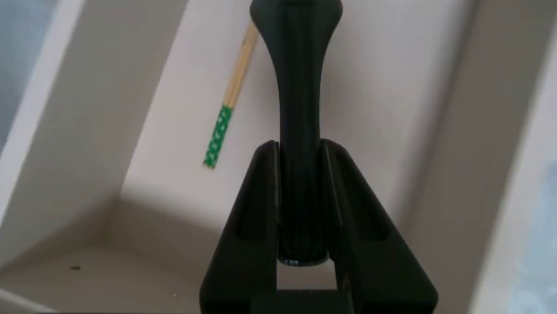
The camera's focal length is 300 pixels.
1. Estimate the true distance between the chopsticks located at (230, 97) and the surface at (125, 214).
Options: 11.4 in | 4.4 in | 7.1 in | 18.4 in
7.1 in
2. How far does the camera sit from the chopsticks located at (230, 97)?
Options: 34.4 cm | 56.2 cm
34.4 cm
